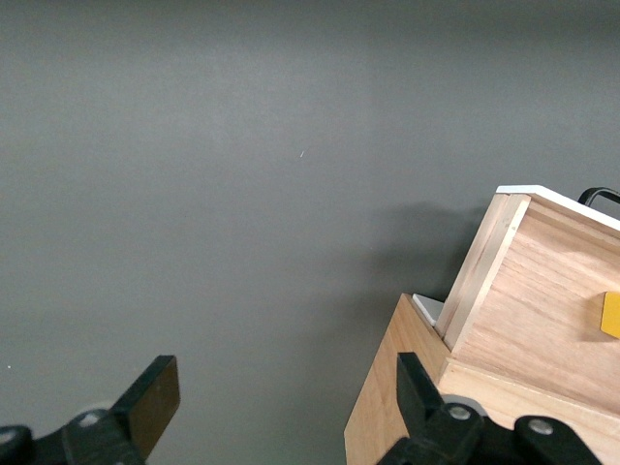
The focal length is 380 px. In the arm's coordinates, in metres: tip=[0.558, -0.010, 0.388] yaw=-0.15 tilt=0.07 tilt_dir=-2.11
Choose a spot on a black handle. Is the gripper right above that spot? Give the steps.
Black handle: pixel (586, 198)
Where the gripper would land: (313, 236)
Gap right in the picture ≈ 0.297 m
Gap up in the picture ≈ 0.060 m
Picture right, in the arm's axes = (cos(yaw), sin(yaw)) = (cos(-0.15), sin(-0.15)) = (0.989, -0.149)
Picture up, in the arm's axes = (-sin(yaw), cos(yaw)) = (0.149, 0.989)
Move = gap right × picture right + gap up × picture up = 0.297 × (0.989, -0.149) + 0.060 × (0.149, 0.989) = (0.303, 0.015) m
New position = tip + move = (0.558, -0.010) + (0.303, 0.015) = (0.861, 0.005) m
Distance to move = √(0.303² + 0.015²) = 0.303 m
Lined up (within 0.02 m)? 0.303 ≥ 0.02, so no
